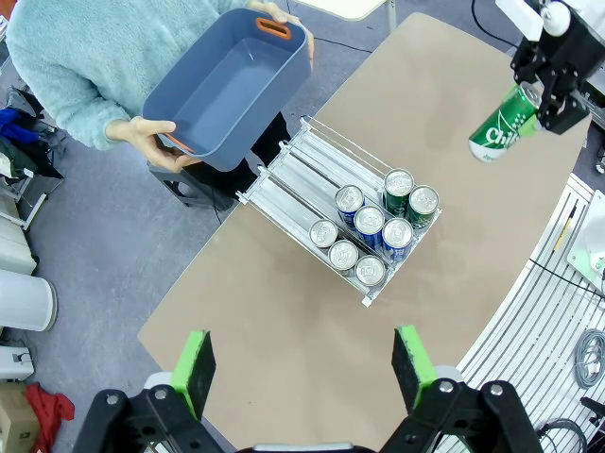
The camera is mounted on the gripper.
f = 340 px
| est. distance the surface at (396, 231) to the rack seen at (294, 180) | 0.30 m. |
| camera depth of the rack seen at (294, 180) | 0.76 m. |
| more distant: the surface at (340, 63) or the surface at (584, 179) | The surface at (340, 63). |
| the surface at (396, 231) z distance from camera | 0.54 m. |
